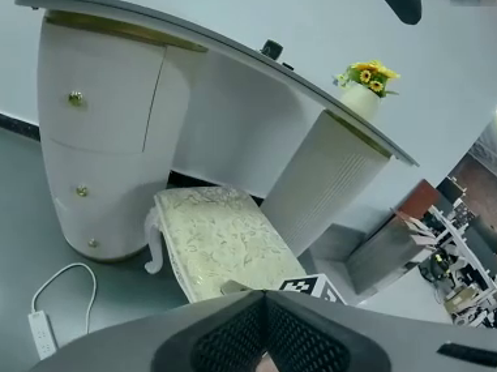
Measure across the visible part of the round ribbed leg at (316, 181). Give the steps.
Physical size ≈ 24.2 cm
Endpoints: (292, 159), (344, 207)
Apparent size = sqrt((344 - 292)^2 + (207 - 159)^2) = 71 px
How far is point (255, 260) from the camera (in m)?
0.400
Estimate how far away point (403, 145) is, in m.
1.086
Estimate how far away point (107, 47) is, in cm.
20.7
